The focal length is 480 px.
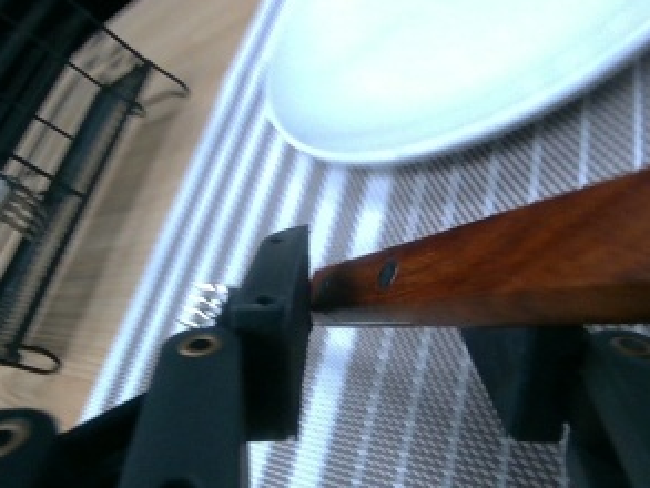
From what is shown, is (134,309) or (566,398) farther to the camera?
(134,309)

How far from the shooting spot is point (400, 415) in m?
0.127

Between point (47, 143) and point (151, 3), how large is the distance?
8.04 inches

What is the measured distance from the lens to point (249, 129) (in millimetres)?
258

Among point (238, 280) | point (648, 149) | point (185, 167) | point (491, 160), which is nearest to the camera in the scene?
point (648, 149)

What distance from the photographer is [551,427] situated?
0.074 meters

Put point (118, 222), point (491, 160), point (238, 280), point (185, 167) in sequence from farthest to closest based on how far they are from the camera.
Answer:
point (118, 222) > point (185, 167) > point (238, 280) > point (491, 160)

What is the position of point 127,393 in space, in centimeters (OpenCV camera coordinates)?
(-8.7, 6.7, 21.6)

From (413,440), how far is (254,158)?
16.2cm

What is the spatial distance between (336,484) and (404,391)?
0.031m

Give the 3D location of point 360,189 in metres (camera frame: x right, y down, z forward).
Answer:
(0.013, -0.020, 0.180)

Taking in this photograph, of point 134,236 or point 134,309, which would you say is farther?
point 134,236

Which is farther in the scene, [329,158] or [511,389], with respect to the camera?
[329,158]

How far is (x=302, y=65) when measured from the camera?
231 mm

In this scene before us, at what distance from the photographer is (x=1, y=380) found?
0.319 metres

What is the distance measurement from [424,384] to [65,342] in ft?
0.776

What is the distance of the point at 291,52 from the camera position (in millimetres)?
238

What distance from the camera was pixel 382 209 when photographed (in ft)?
0.548

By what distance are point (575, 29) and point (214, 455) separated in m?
0.155

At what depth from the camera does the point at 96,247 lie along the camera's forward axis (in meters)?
0.319

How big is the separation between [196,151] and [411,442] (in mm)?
221

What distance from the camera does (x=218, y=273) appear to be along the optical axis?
0.214 metres

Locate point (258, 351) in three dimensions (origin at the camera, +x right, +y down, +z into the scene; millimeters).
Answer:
(-10, 17, 75)
